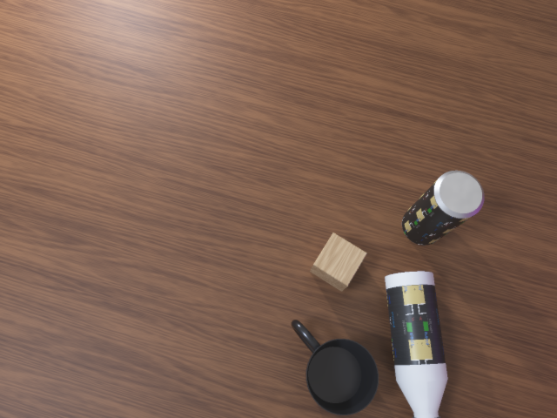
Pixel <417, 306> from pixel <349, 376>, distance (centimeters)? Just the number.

11.7

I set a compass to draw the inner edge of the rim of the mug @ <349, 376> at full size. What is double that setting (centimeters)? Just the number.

7.5

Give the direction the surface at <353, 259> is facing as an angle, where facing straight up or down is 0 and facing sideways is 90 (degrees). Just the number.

0

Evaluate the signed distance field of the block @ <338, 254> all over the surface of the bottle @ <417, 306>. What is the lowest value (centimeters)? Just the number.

3.4

